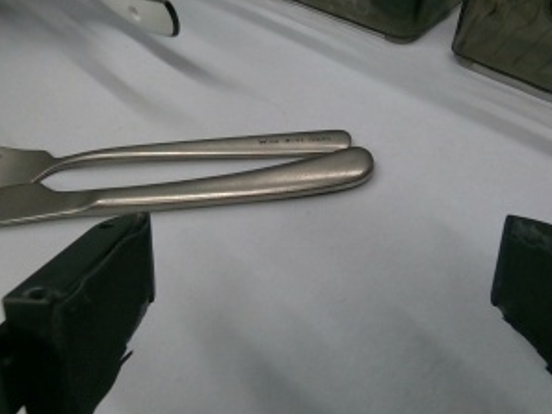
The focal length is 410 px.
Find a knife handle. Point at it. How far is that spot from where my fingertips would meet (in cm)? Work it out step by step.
Where the fingertips would meet: pixel (314, 224), depth: about 11.2 cm
Knife handle: pixel (335, 171), depth: about 15.4 cm
Ahead = object depth - fingertip depth = 15.4 - 11.2 = 4.2 cm
Right of the fingertips: about 1.1 cm
Down from the fingertips: about -1.8 cm
Total distance = sqrt(ahead^2 + right^2 + down^2) = sqrt(4.2^2 + 1.1^2 + (-1.8)^2) = 4.7 cm
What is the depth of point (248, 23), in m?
0.236
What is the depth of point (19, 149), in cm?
18.4
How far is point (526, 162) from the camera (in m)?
0.153
